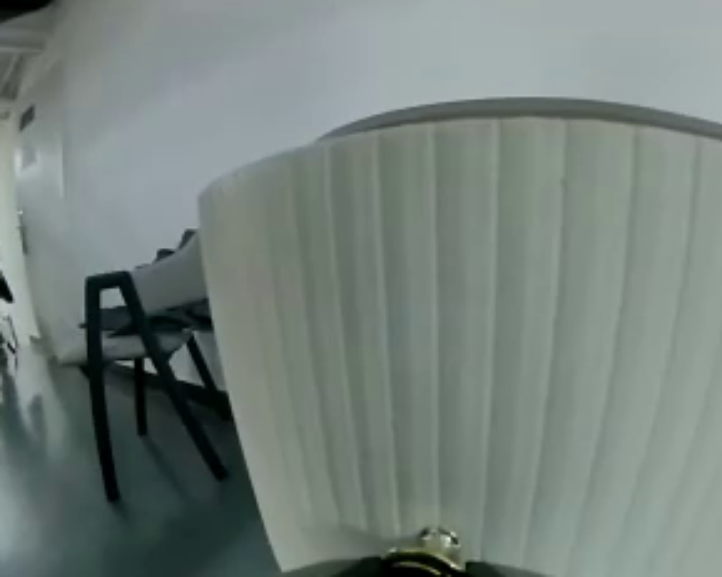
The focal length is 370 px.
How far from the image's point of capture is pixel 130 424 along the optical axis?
1.394 metres

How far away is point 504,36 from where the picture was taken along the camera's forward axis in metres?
0.760

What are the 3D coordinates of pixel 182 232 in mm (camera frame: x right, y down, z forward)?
(-686, -231, 1455)

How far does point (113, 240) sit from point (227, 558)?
1.664 meters

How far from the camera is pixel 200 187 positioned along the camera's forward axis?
1357 millimetres

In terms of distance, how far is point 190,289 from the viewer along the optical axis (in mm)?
988

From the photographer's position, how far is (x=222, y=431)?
1261mm

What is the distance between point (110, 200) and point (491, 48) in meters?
1.791

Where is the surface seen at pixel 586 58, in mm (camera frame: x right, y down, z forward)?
(441, -512, 674)

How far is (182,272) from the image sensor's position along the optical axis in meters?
0.963

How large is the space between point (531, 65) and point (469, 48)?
0.150 meters

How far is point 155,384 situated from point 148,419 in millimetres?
281

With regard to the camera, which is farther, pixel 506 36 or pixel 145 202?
pixel 145 202

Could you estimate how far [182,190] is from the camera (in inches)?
55.81

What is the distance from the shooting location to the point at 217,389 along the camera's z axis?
1.409 meters

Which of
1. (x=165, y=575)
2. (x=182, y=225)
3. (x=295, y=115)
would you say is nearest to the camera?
(x=165, y=575)

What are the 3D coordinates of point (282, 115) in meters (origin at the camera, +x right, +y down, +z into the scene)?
(-0.236, -0.511, 1.116)

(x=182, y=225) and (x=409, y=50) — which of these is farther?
(x=182, y=225)

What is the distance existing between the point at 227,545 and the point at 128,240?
147.9 cm

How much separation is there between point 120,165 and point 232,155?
82.3cm

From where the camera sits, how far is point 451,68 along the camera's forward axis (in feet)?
2.737

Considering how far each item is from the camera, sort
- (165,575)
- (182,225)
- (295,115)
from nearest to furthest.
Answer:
(165,575)
(295,115)
(182,225)

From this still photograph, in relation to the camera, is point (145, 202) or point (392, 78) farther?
point (145, 202)
